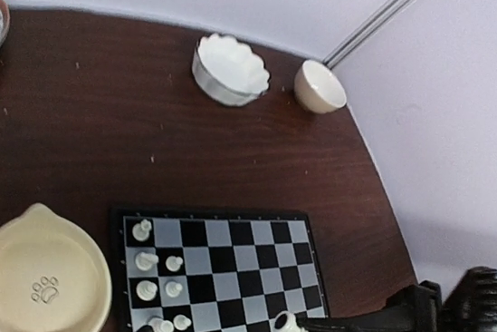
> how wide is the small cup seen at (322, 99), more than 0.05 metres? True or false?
True
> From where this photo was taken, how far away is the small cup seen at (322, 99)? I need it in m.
0.537
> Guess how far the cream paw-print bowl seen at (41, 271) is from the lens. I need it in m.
0.237
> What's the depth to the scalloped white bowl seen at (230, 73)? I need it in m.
0.513
